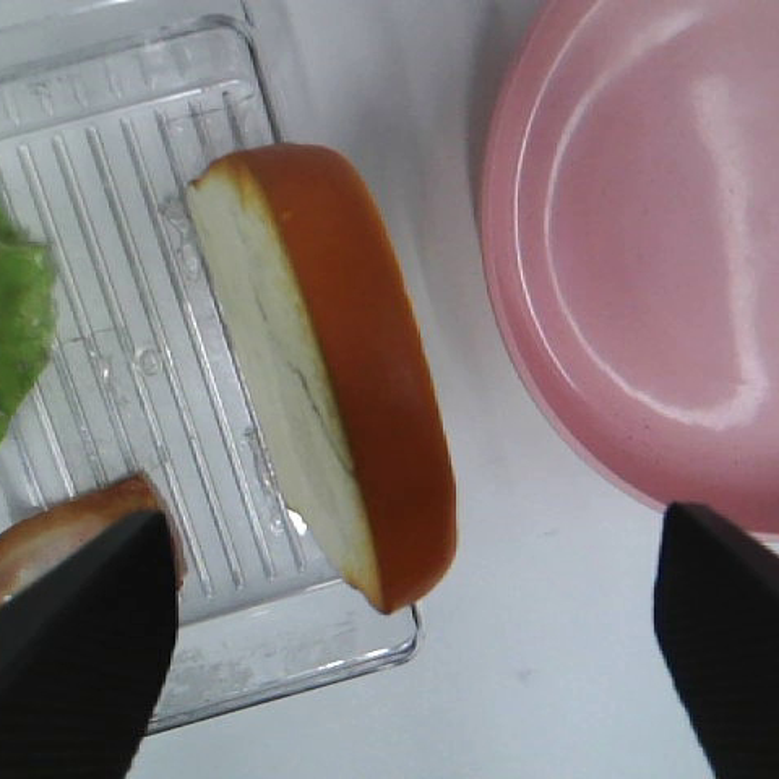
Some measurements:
- hand lateral shift for the bread slice seen at column 304, row 268: 1.8 centimetres to the left
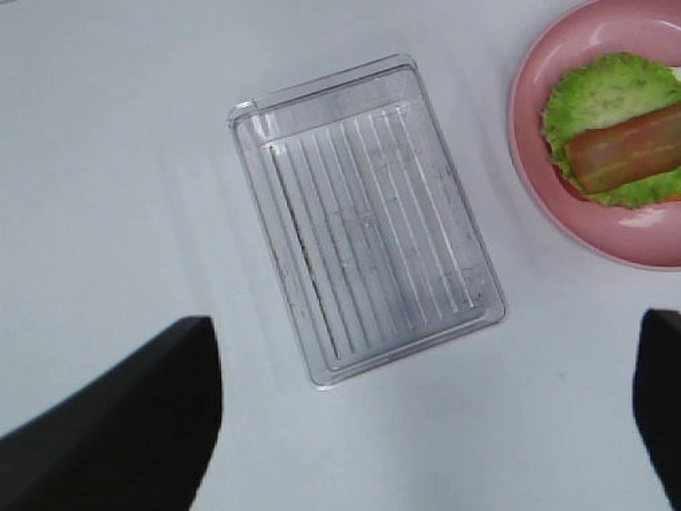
- hand lateral shift for the bacon strip seen at column 650, row 144: 16.2 centimetres to the right
